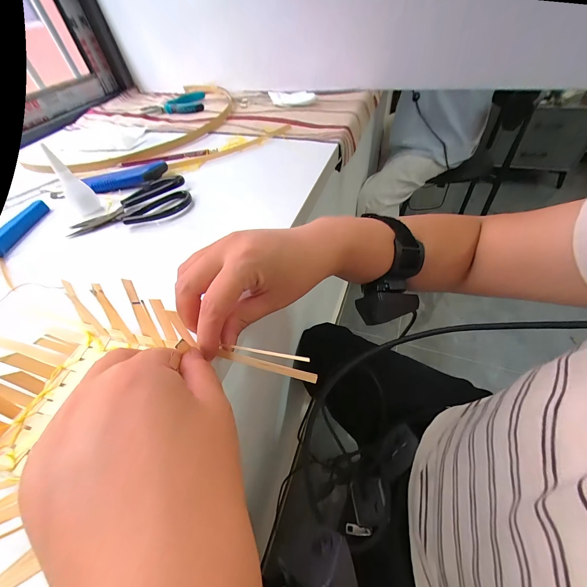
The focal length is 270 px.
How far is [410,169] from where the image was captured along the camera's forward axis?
3.682 feet

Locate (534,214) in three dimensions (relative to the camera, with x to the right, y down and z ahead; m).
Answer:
(0.238, -0.078, 0.270)

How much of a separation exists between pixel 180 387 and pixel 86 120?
76.2cm

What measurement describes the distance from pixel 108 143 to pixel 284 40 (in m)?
0.397

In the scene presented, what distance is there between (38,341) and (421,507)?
44.7 cm

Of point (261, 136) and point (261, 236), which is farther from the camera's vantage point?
point (261, 136)

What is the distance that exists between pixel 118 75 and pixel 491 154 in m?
1.469

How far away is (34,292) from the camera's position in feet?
0.866

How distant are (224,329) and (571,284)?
310 millimetres

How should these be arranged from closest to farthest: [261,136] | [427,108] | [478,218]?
[478,218] < [261,136] < [427,108]

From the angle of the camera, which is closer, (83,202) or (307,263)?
(307,263)

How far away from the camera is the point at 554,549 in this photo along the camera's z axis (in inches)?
6.71

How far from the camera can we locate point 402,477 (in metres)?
0.396

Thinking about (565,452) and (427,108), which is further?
(427,108)

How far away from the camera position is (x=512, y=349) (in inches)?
40.36

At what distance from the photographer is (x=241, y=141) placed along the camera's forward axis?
18.23 inches

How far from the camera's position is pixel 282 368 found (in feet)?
0.636

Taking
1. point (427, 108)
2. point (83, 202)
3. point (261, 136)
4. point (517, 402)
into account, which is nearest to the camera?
point (517, 402)

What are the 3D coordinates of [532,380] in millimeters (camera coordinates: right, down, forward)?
(215, 78, 247)

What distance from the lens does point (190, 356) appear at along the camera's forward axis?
0.586 ft

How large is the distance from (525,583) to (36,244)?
1.797ft

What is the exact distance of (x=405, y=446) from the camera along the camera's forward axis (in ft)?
1.338

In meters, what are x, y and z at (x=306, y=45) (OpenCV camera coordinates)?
(0.025, -0.471, 0.521)
